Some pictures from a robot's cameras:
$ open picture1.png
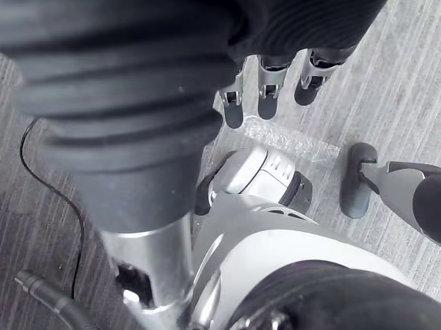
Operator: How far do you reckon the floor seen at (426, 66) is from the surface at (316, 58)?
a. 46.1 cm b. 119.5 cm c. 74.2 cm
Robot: c
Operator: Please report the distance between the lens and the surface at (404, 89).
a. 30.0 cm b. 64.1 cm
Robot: b
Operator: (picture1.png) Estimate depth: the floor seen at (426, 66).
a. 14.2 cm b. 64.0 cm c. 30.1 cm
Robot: b
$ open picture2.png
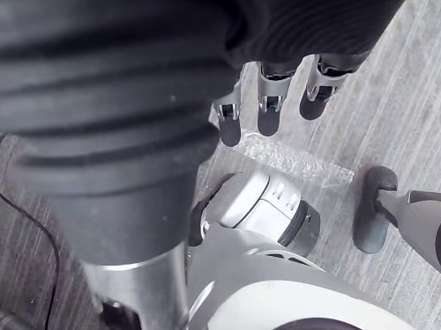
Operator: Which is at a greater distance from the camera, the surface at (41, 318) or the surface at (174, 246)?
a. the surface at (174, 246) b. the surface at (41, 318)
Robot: b
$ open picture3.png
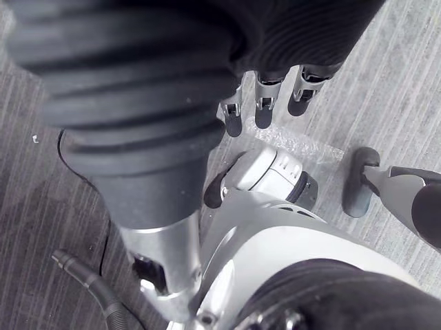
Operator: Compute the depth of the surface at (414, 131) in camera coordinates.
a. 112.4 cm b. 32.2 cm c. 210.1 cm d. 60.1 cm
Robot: d
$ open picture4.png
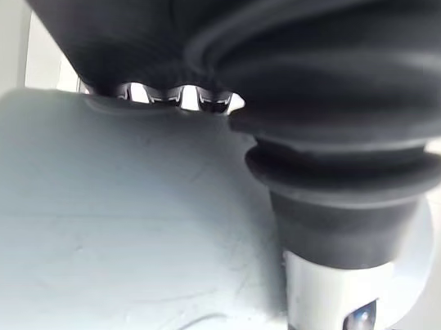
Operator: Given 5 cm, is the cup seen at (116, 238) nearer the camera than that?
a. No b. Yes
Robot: a
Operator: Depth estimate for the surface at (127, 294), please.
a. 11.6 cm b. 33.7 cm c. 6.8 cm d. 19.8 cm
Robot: c
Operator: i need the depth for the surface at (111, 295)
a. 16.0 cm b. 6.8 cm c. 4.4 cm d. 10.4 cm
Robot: b
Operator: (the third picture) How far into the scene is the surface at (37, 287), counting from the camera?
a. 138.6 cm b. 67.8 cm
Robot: b
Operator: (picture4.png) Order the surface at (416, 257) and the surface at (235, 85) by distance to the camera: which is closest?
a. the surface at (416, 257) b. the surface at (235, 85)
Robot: b
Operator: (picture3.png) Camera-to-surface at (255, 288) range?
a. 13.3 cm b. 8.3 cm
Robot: b
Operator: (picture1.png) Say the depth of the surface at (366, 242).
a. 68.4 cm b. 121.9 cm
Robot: a
